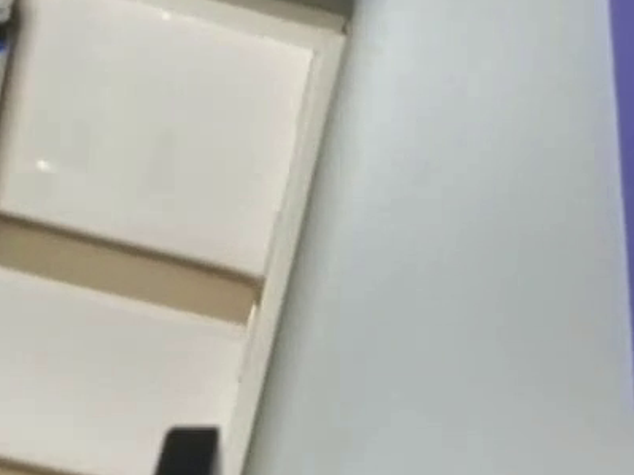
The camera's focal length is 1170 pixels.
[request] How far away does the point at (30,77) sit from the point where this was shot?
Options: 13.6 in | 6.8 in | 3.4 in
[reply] 13.6 in
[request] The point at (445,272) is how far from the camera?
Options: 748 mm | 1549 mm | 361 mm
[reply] 361 mm
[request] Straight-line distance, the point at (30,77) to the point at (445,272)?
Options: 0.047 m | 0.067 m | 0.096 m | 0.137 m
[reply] 0.137 m
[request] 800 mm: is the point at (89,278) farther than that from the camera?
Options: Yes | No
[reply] No
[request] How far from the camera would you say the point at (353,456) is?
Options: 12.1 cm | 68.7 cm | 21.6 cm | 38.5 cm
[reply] 38.5 cm
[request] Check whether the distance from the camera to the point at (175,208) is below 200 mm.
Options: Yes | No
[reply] No
